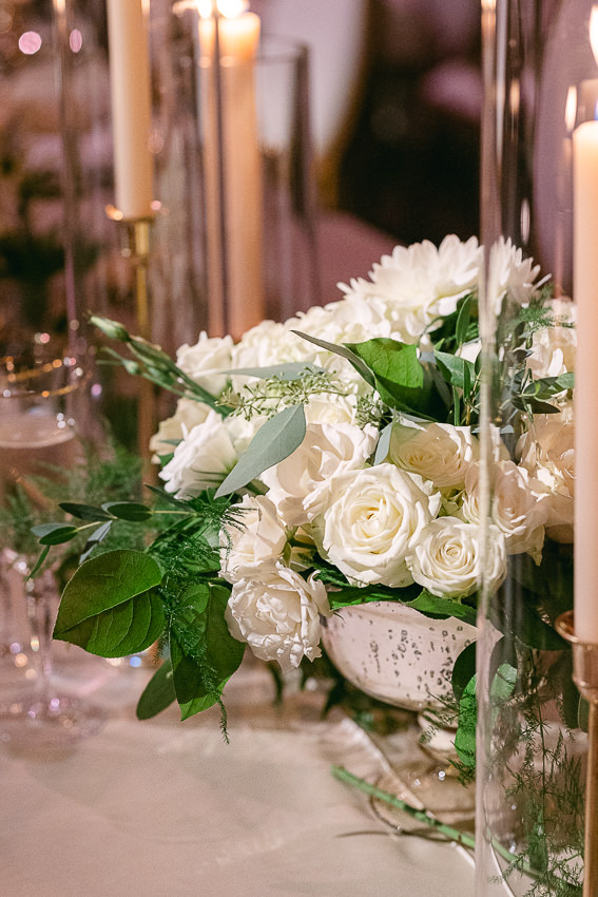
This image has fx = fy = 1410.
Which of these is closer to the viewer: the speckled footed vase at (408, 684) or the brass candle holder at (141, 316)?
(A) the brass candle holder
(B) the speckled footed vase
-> B
